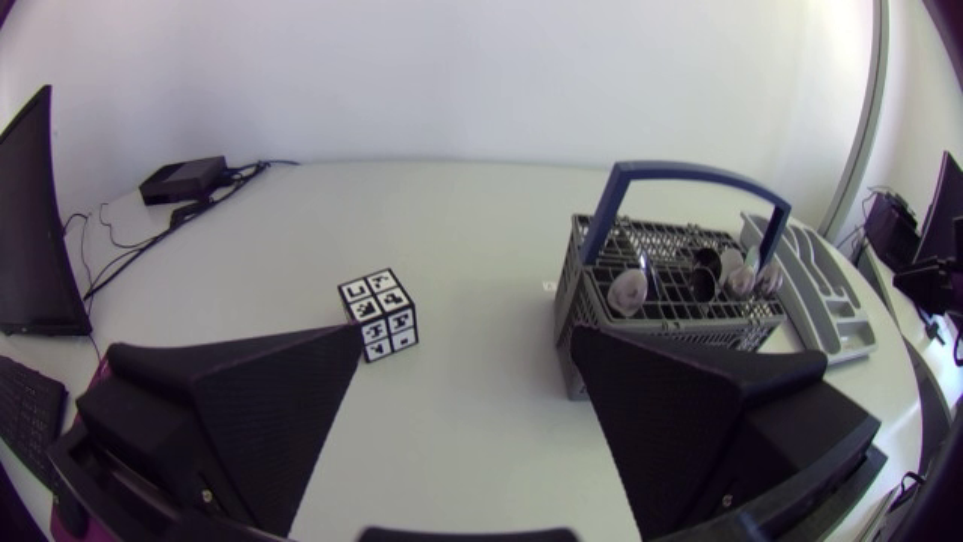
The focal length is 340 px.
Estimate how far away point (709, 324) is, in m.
0.218
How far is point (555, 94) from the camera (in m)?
0.639
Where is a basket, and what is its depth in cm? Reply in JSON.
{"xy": [727, 322], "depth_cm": 21.8}
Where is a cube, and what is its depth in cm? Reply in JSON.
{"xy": [379, 306], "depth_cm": 30.4}
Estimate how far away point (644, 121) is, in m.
0.668
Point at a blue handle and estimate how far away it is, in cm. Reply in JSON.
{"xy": [647, 170], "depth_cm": 21.8}
